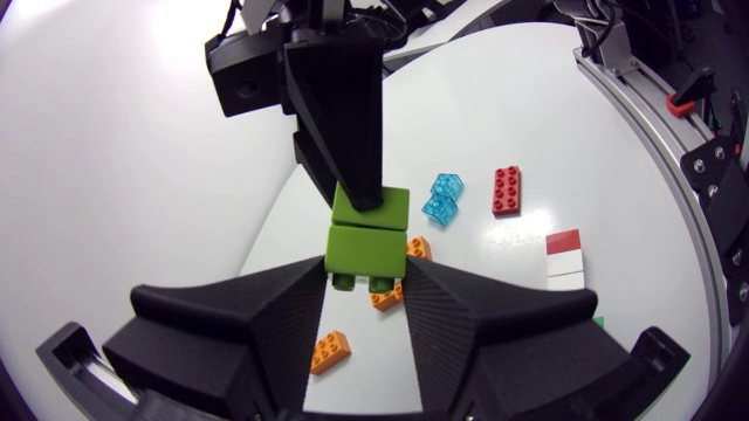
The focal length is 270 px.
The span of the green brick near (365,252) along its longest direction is 0.031 m.
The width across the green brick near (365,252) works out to 0.018 m.
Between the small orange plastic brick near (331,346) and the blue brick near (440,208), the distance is 0.214 m.
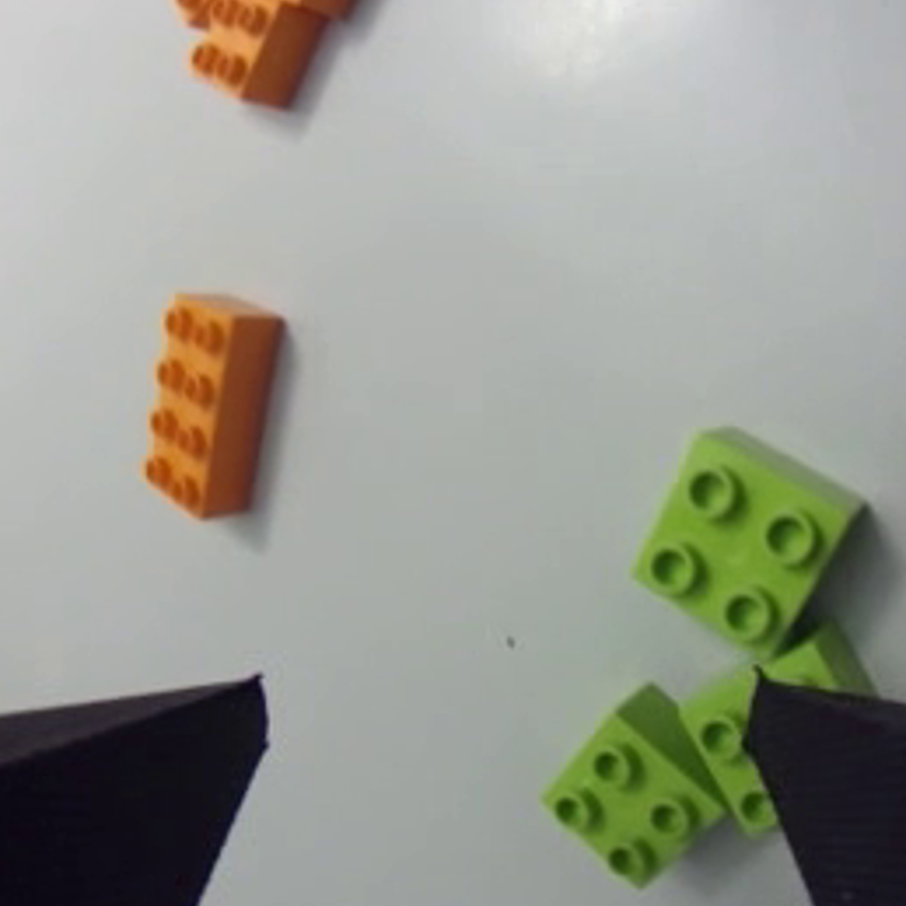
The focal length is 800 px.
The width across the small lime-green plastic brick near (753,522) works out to 0.030 m.
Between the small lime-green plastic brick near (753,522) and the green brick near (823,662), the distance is 0.028 m.
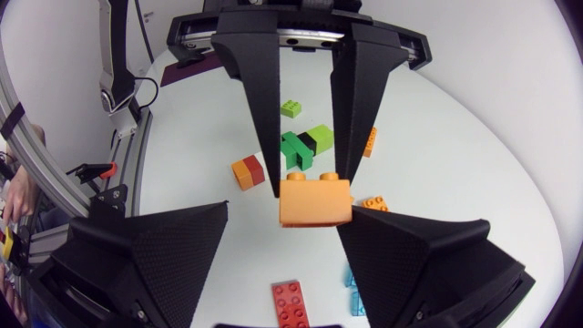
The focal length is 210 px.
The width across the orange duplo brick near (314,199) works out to 0.020 m.
